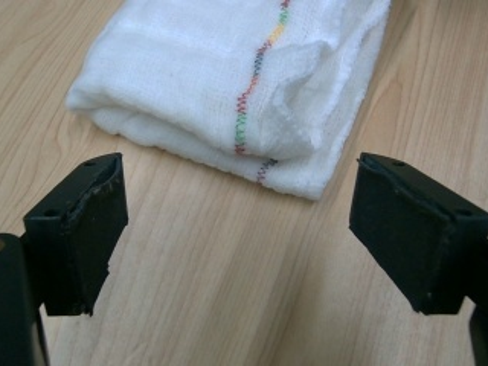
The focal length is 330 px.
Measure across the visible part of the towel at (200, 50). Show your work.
Actual size ≈ 13.7 cm
Opposite edges: (110, 20), (358, 104)
Size in the image = √((358 − 110)² + (104 − 20)²) = 262 px
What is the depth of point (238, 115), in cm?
14.1
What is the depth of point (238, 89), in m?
0.144
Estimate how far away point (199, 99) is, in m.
0.147
